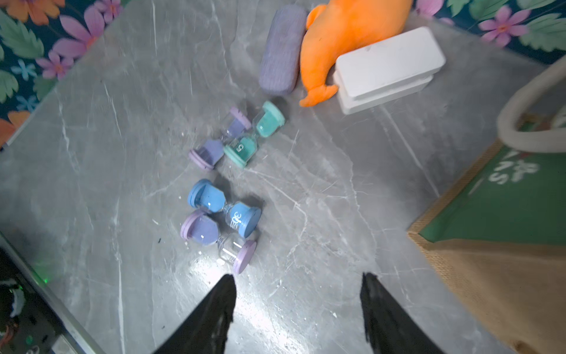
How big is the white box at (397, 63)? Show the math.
True span ≈ 14.3 cm
Edges: (342, 83), (440, 48)
Apparent span = √((440 − 342)² + (83 − 48)²) = 104 px
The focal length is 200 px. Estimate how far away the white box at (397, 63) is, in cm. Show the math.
Distance = focal length × true span ÷ apparent span = 200 × 14.3 ÷ 104 = 27.5 cm
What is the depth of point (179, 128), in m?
0.36
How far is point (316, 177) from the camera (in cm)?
31.5
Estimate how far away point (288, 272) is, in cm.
29.0
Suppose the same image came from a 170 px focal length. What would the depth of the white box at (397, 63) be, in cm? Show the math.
Distance = focal length × true span ÷ apparent span = 170 × 14.3 ÷ 104 = 23.4 cm
